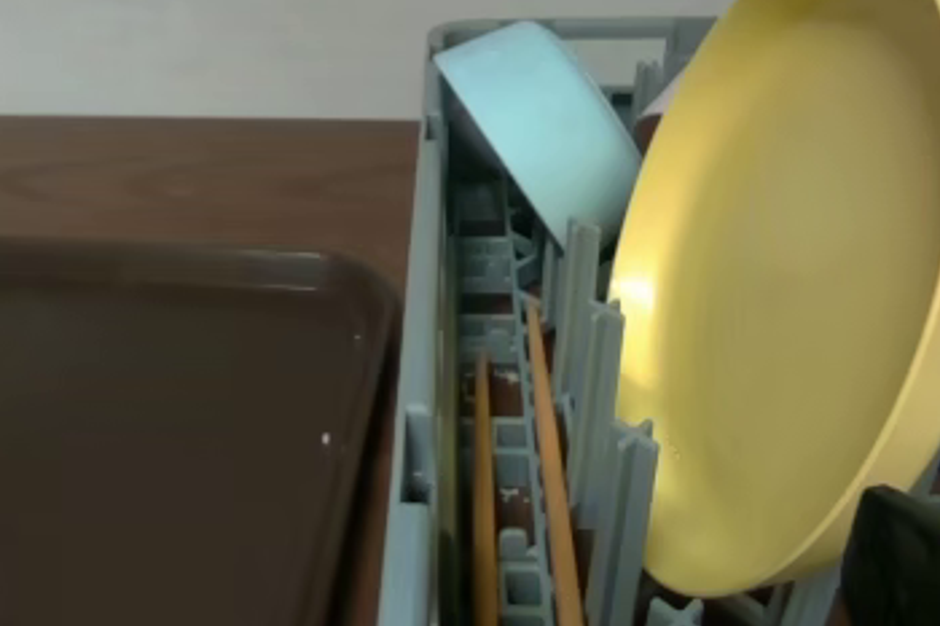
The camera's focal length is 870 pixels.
[request] How far apart sideways are the gripper tips and the plate at x=809, y=256, and in what direction?
(1) right by 12.1 centimetres (2) left by 12.1 centimetres
[reply] 1
[request] Say how far the tool tip is from the rack at x=420, y=474.
(1) 11.6 centimetres (2) 49.4 centimetres (3) 30.5 centimetres (4) 18.8 centimetres
[reply] 1
[request] Give the depth of the plate at x=809, y=256 relative to the camera.
(1) 2.4 centimetres (2) 25.7 centimetres (3) 5.3 centimetres (4) 11.7 centimetres
[reply] 2
